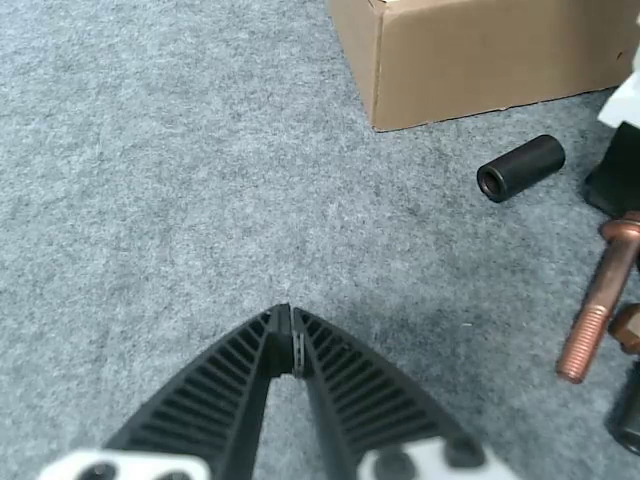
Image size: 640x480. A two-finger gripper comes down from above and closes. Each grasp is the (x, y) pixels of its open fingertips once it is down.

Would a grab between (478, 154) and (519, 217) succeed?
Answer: Yes

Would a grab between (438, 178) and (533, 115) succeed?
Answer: No

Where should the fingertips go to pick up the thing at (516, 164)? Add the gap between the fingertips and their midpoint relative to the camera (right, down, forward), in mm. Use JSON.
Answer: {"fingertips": [[460, 202], [562, 140]], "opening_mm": 62, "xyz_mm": [90, -32, 209]}

